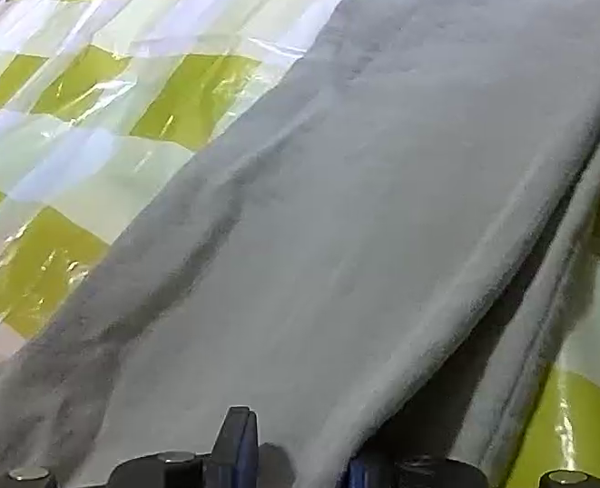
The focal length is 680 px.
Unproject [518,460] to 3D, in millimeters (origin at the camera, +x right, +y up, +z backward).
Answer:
(46, -45, -132)

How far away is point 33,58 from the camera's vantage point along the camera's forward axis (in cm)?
47.2

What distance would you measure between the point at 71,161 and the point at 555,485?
1.001 feet

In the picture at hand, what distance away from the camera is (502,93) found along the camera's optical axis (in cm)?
19.2

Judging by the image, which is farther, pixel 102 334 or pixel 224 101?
pixel 224 101

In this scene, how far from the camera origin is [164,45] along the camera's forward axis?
0.373 metres

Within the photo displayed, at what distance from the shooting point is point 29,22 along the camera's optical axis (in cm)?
51.8

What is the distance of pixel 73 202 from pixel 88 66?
13.4cm

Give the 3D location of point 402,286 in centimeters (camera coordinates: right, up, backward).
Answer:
(2.4, -1.0, -15.7)

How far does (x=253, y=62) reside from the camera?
319mm

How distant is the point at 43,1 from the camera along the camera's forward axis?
0.529 meters

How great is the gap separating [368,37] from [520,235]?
129 mm

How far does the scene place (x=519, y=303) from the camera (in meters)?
0.147

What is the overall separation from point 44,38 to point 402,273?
1.401ft

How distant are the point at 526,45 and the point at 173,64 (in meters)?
0.208

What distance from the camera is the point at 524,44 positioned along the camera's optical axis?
205mm

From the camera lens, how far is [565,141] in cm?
16.6

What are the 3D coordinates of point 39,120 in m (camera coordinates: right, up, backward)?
(-0.159, 0.077, -0.392)

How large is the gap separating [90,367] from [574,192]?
0.146m
